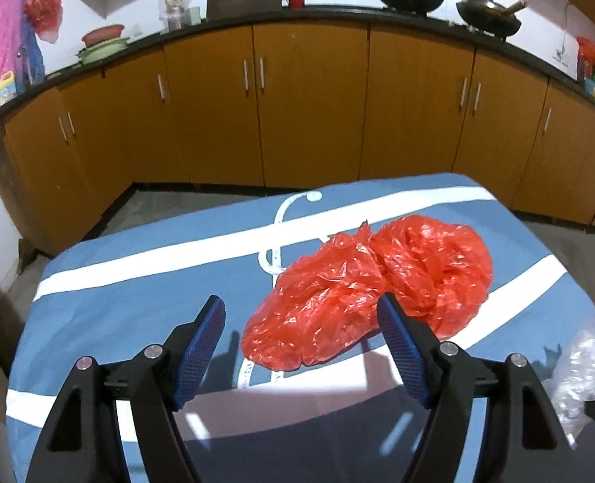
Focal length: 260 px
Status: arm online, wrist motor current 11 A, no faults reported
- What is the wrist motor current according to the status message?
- It is 11 A.
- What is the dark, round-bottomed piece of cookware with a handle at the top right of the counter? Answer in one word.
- Wok
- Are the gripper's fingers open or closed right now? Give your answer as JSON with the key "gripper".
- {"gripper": "open"}
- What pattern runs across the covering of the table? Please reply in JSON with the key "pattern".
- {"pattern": "stripes"}
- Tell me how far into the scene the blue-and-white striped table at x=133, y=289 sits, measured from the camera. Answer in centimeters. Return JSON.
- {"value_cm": 18.0}
